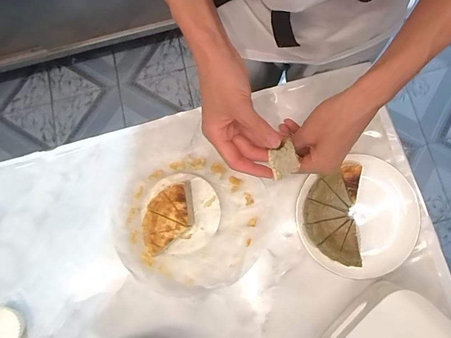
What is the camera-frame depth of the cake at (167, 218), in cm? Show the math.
Edge pixels: (189, 181), (151, 255)
True size across the view ≈ 13.6 cm
Size in pixels = √((189 − 151)² + (255 − 181)²) = 83 px
Focal length ≈ 340 px
Distance = focal length × true size ÷ size in pixels = 340 × 13.6 ÷ 83 = 55.7 cm
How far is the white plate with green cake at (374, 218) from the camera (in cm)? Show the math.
Edge pixels: (294, 216), (420, 216)
True size across the view ≈ 20.1 cm
Size in pixels = 420 − 294 = 126 px
Distance = focal length × true size ÷ size in pixels = 340 × 20.1 ÷ 126 = 54.2 cm
